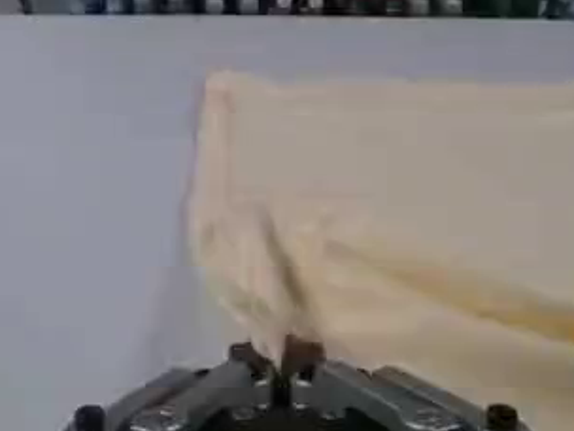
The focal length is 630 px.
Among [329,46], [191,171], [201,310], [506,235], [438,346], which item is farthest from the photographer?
[329,46]

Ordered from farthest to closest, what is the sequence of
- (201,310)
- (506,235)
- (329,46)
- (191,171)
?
(329,46)
(191,171)
(506,235)
(201,310)

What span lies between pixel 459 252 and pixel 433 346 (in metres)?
0.072

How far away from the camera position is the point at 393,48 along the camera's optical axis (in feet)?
1.681

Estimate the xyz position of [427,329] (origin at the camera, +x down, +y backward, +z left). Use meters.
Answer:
(0.042, -0.238, -0.052)

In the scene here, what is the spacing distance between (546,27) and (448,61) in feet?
0.452

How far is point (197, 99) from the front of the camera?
424 millimetres

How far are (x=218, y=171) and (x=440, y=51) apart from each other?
25.3cm

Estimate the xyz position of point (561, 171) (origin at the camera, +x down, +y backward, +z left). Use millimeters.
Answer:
(-25, -359, -152)

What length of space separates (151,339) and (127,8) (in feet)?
3.913

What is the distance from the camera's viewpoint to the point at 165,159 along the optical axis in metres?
0.360

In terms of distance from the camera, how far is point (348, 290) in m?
0.261

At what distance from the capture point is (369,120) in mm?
404

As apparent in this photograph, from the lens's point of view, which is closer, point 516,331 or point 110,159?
point 516,331

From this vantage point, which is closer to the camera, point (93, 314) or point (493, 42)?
point (93, 314)

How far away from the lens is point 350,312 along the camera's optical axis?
244 mm

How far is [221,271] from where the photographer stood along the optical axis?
273 millimetres

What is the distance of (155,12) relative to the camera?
4.200 ft

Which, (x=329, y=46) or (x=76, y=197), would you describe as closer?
(x=76, y=197)

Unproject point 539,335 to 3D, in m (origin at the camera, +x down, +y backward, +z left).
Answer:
(0.045, -0.242, -0.094)

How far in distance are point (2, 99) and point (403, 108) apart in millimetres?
273

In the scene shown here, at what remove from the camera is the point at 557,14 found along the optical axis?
1369 millimetres

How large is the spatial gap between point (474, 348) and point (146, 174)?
0.198 metres
